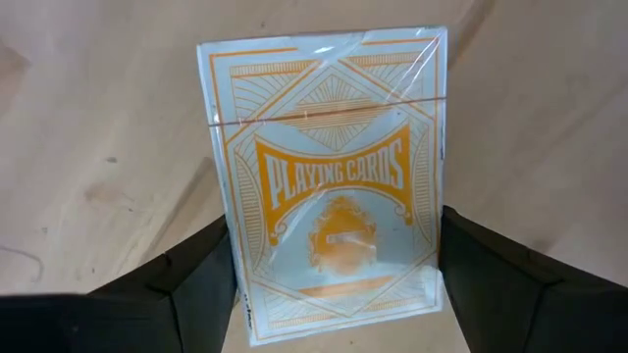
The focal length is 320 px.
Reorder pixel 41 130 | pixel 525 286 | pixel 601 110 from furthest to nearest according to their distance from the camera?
pixel 41 130, pixel 601 110, pixel 525 286

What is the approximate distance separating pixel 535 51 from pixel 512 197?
0.06 metres

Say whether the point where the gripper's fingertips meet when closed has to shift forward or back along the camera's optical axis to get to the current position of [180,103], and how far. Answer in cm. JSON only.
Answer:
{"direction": "forward", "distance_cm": 2.4}

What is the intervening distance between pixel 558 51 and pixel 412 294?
102mm

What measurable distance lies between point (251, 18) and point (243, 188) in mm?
75

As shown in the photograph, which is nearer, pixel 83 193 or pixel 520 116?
pixel 520 116

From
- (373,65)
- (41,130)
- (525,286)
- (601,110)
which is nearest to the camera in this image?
(525,286)

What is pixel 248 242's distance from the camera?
0.09 metres

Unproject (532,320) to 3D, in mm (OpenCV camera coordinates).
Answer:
(44, 29, 62)

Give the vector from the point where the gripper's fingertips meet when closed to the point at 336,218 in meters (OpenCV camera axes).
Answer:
(-0.003, -0.005, -0.012)

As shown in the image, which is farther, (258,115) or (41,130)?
(41,130)

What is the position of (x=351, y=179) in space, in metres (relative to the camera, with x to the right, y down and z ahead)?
(0.012, 0.002, 0.094)

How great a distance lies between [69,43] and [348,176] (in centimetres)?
13.5

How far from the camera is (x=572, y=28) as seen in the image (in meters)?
0.11

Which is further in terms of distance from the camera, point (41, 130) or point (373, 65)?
point (41, 130)

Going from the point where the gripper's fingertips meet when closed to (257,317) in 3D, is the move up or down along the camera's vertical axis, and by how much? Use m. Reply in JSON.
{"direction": "down", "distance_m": 0.027}

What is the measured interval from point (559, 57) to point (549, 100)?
1.6 cm

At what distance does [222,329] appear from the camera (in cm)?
8.5

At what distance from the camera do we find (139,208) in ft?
0.46

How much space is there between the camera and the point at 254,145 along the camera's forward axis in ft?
0.29

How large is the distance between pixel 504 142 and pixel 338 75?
77 millimetres

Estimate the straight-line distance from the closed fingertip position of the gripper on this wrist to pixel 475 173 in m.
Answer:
0.06

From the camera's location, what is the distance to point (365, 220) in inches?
3.86

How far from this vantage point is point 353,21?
0.399 ft

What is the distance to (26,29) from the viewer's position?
0.14m

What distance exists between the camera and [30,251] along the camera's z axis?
0.15 metres

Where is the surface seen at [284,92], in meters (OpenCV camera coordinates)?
(-0.007, -0.021, 0.084)
